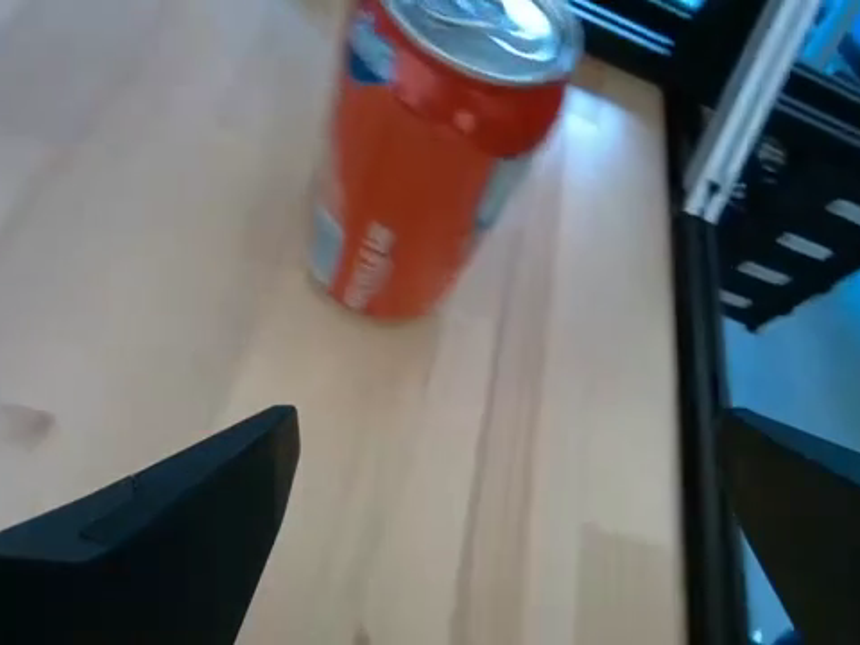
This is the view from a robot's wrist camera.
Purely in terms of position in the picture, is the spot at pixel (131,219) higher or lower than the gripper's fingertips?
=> Higher.
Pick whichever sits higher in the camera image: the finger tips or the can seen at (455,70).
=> The can seen at (455,70).
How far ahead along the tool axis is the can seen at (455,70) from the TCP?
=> 6.3 centimetres.
